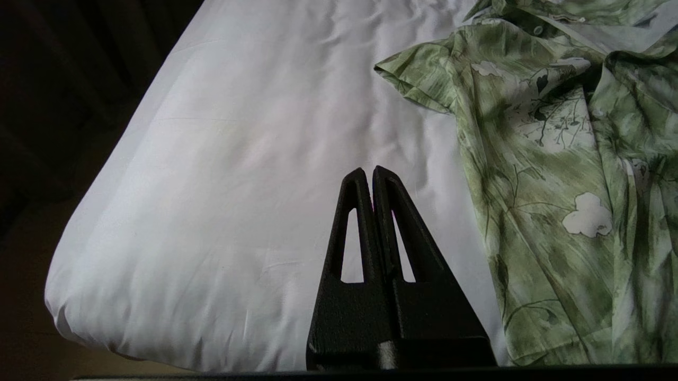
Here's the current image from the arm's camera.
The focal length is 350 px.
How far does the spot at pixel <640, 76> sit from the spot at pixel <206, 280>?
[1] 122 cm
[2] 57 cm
[2]
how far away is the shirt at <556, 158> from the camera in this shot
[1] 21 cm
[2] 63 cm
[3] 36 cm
[3]
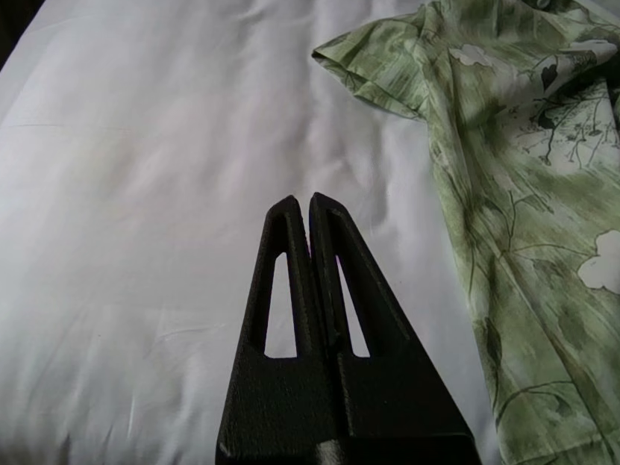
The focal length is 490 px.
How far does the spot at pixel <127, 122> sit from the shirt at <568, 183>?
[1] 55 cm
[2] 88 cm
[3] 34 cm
[3]
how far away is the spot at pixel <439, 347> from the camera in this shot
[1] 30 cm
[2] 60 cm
[1]
